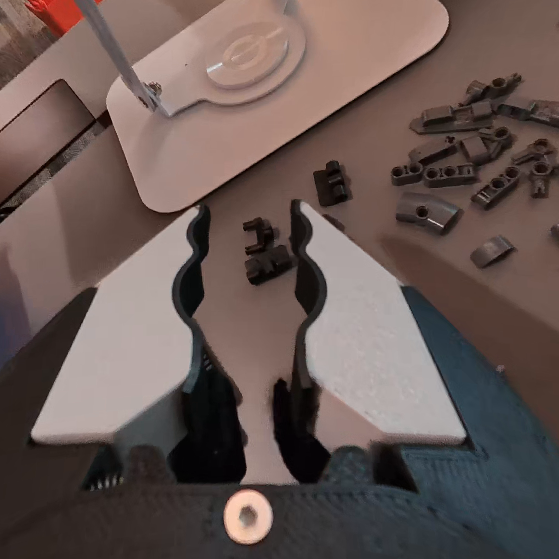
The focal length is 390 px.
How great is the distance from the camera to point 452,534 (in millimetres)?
52

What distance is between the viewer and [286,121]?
0.784 ft

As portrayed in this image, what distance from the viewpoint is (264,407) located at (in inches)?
7.41

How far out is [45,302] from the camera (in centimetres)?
25.1

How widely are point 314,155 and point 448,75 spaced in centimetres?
8.7

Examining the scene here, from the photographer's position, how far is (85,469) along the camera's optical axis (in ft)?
0.191

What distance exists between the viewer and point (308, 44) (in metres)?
0.256

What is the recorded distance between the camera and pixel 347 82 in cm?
23.5

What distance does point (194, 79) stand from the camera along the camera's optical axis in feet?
0.901

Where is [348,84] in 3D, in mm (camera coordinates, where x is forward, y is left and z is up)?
(234, -42, 123)

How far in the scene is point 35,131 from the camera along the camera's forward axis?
32.6 centimetres

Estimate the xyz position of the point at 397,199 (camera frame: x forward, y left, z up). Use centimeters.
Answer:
(20.4, -6.0, 4.3)

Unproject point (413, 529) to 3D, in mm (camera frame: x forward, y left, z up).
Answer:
(52, -16, -30)
